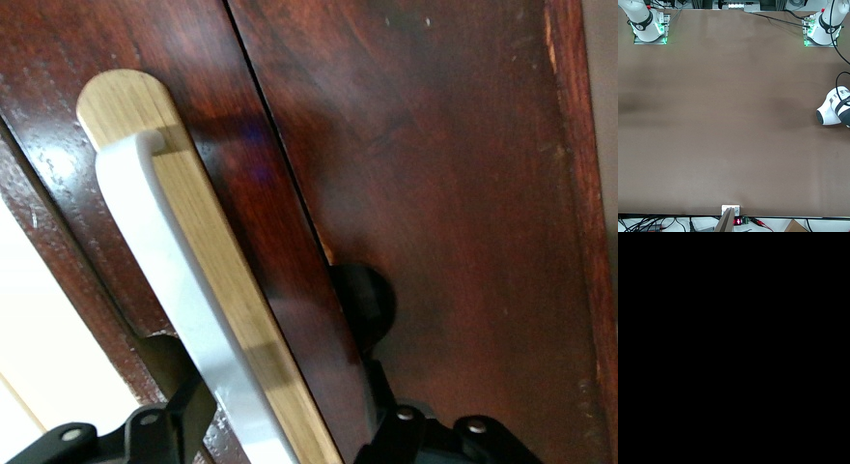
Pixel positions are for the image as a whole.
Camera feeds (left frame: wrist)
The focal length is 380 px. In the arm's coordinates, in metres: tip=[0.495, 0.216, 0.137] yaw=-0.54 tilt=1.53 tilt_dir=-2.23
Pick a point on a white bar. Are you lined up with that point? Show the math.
White bar: at (165, 261)
Spot straight below the gripper: (284, 357)
Error right in the picture ≈ -0.055 m
Error up in the picture ≈ 0.055 m
Picture right, in the arm's axes = (cos(yaw), sin(yaw)) = (cos(-0.54), sin(-0.54)) = (0.858, -0.514)
Picture up, in the arm's axes = (-sin(yaw), cos(yaw)) = (0.514, 0.858)
Move = error right × picture right + error up × picture up = -0.055 × (0.858, -0.514) + 0.055 × (0.514, 0.858) = (-0.019, 0.075) m
Goal = tip + move = (0.495, 0.216) + (-0.019, 0.075) = (0.476, 0.291) m
Distance to move = √((-0.019)² + 0.075²) = 0.077 m
Lined up (within 0.02 m)? 0.077 ≥ 0.02, so no
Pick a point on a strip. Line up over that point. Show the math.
Strip: at (217, 261)
Spot straight below the gripper: (284, 357)
Error right in the picture ≈ -0.050 m
Error up in the picture ≈ 0.026 m
Picture right, in the arm's axes = (cos(yaw), sin(yaw)) = (cos(-0.54), sin(-0.54)) = (0.858, -0.514)
Picture up, in the arm's axes = (-sin(yaw), cos(yaw)) = (0.514, 0.858)
Move = error right × picture right + error up × picture up = -0.050 × (0.858, -0.514) + 0.026 × (0.514, 0.858) = (-0.030, 0.048) m
Goal = tip + move = (0.495, 0.216) + (-0.030, 0.048) = (0.465, 0.264) m
Distance to move = √((-0.030)² + 0.048²) = 0.057 m
Lined up already (within 0.02 m)? 0.057 ≥ 0.02, so no
